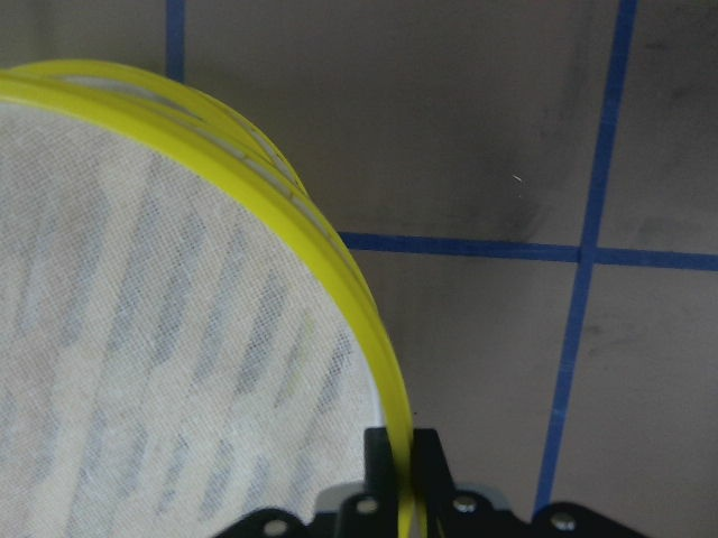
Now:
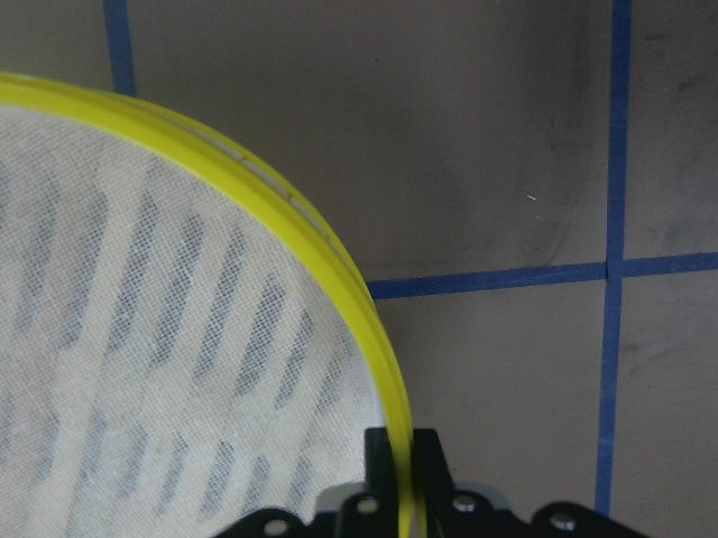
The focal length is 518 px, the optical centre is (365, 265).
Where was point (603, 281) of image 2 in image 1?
[574, 264]
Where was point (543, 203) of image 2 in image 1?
[528, 184]
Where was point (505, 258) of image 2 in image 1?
[486, 229]
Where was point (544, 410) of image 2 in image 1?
[505, 374]
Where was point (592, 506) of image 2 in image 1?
[539, 469]
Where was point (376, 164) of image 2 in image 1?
[380, 128]
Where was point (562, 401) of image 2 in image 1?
[522, 368]
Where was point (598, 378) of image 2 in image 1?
[559, 353]
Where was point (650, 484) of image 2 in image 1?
[595, 460]
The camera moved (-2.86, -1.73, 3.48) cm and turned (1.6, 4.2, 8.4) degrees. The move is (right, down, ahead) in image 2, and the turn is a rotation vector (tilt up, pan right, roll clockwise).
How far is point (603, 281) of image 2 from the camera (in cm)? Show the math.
Match in image 1: (574, 264)
Lens distortion: small
Without the rotation = (574, 264) rotated by (-1.6, -4.2, -8.4) degrees = (530, 251)
Shift in x = 530 − 603 = -73 px
Pixels from centre = 530 − 365 = 165 px
Depth = (focal length × move right − pixels from centre × move ahead) / shift = (518 × (-2.86) − 165 × 3.48) / (-73) = (-1481.48 − 574.2) / (-73) = -2055.68 / (-73) = 28.2 cm
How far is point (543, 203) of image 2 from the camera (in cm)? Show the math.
Match in image 1: (528, 184)
Lens distortion: small
Without the rotation = (528, 184) rotated by (-1.6, -4.2, -8.4) degrees = (475, 180)
Shift in x = 475 − 543 = -68 px
Pixels from centre = 475 − 365 = 110 px
Depth = (focal length × move right − pixels from centre × move ahead) / shift = (518 × (-2.86) − 110 × 3.48) / (-68) = (-1481.48 − 382.8) / (-68) = -1864.28 / (-68) = 27.4 cm
